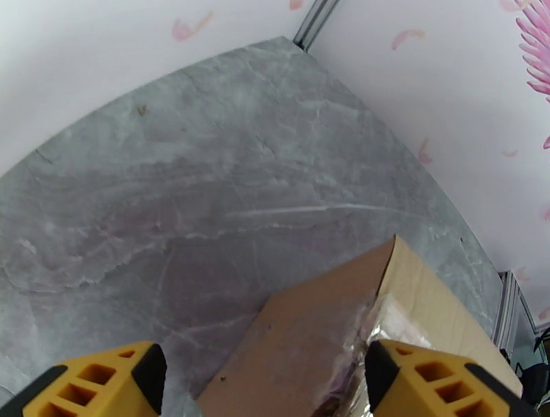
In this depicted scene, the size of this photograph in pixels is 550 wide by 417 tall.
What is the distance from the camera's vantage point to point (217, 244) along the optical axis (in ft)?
0.893

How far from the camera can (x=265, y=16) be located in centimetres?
39.7

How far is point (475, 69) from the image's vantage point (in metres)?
0.373

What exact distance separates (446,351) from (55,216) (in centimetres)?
32.3

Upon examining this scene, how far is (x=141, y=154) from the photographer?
27.9cm

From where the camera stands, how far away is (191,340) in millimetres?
224

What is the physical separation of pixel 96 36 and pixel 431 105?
1.805 feet

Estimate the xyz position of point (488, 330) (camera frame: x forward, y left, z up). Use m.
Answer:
(0.389, -0.410, -0.227)

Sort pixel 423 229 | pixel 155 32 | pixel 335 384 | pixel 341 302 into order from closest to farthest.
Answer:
pixel 335 384 → pixel 341 302 → pixel 155 32 → pixel 423 229

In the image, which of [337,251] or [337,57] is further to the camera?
[337,57]

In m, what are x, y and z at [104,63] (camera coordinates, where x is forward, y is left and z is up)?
(0.236, 0.180, 0.156)

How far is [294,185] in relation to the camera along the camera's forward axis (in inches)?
13.38

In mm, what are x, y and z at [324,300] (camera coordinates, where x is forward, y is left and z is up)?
(159, -29, -52)

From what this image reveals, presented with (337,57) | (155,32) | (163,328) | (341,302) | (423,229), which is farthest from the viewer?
(337,57)

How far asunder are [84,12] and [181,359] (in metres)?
0.321

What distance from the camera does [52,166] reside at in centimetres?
23.1

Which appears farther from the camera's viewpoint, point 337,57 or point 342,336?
point 337,57

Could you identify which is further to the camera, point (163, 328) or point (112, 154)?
point (112, 154)

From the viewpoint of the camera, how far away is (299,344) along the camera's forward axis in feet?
0.467

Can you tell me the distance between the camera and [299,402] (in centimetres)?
9.9

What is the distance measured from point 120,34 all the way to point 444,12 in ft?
1.658

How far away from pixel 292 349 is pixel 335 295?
38 millimetres
